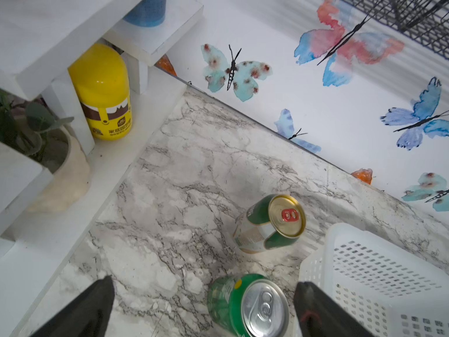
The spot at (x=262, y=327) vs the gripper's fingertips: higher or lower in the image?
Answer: lower
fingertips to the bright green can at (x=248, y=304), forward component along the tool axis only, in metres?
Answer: approximately 0.060 m
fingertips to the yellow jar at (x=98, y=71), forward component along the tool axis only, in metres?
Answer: approximately 0.208 m
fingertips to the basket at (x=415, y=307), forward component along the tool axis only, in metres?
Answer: approximately 0.136 m
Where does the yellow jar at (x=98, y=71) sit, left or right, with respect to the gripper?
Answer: left
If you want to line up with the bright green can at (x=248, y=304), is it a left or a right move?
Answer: right
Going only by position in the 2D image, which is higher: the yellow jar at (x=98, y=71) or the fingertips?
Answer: the yellow jar at (x=98, y=71)
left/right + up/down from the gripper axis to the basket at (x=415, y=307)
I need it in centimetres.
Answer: 35.1 cm right; 23.6 cm down
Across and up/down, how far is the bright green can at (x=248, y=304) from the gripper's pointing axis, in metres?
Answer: 0.045 m right; 0.106 m down
